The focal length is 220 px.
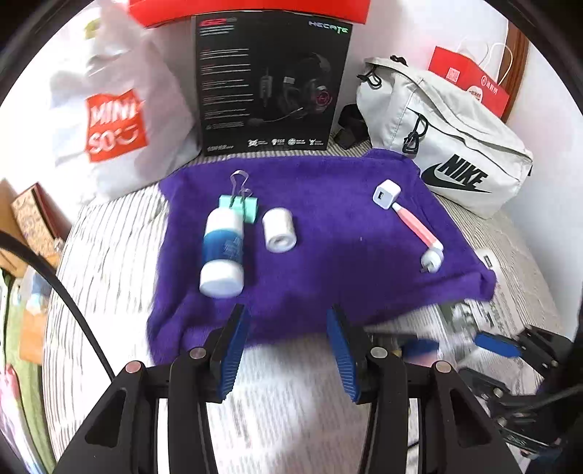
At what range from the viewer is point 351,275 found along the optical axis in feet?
0.70

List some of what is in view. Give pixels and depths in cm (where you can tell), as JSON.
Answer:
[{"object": "blue-and-white bottle", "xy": [221, 252], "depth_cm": 17.7}, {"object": "green binder clip", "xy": [239, 206]}, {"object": "purple towel", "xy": [328, 277], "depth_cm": 21.1}, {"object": "small white plug", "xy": [432, 260], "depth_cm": 21.0}]

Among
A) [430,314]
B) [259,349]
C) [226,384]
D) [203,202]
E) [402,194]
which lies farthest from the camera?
[402,194]

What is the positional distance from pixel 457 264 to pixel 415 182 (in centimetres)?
13.6

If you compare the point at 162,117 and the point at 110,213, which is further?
the point at 110,213

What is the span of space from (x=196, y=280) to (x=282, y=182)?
164mm

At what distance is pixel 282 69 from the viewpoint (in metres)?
0.23

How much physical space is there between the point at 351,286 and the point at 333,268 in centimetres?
2.5

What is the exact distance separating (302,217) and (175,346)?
18.7 cm

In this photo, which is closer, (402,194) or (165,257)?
(165,257)

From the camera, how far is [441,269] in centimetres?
22.6

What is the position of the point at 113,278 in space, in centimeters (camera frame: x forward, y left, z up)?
(19.1, 19.3, -2.8)

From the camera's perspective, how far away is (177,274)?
0.17 meters

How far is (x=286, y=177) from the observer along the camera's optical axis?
276 millimetres

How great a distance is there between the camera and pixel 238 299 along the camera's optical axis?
189mm

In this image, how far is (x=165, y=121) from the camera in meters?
0.21

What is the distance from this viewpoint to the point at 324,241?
0.771ft

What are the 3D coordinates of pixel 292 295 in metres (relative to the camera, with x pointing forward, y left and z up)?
(0.197, -0.004, -0.037)
